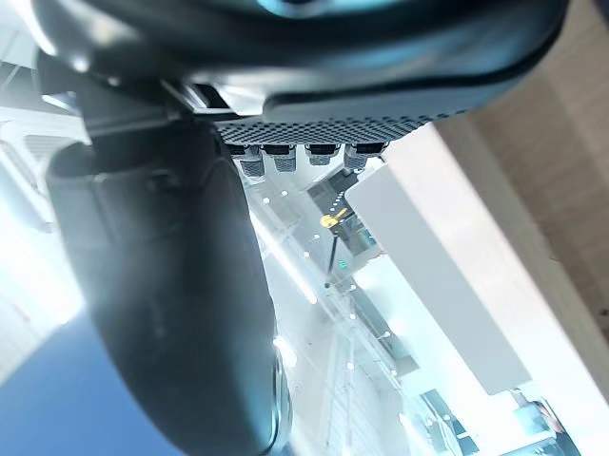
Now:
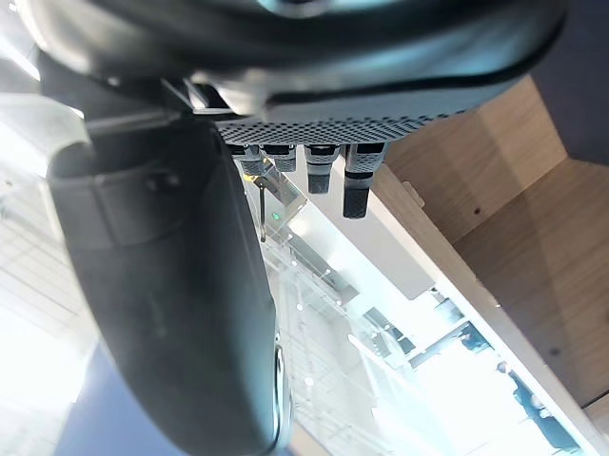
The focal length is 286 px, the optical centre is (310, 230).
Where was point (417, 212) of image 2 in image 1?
[588, 329]
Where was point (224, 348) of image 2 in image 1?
on the gripper
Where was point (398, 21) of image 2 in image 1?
on the gripper
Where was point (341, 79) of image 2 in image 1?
on the gripper
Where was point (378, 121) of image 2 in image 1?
on the gripper
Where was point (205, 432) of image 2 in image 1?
on the gripper
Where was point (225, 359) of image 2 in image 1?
on the gripper
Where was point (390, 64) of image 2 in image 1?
on the gripper
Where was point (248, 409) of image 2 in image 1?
on the gripper
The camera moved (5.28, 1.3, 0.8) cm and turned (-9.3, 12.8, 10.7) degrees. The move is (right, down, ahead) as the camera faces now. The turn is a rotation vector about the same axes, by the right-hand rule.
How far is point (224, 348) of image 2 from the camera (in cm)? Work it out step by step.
In image 1: it moves with the camera, so can't triangulate
Depth by eye ≈ 6.2 cm
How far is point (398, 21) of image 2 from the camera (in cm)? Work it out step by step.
In image 1: it moves with the camera, so can't triangulate
Depth by eye ≈ 4.0 cm
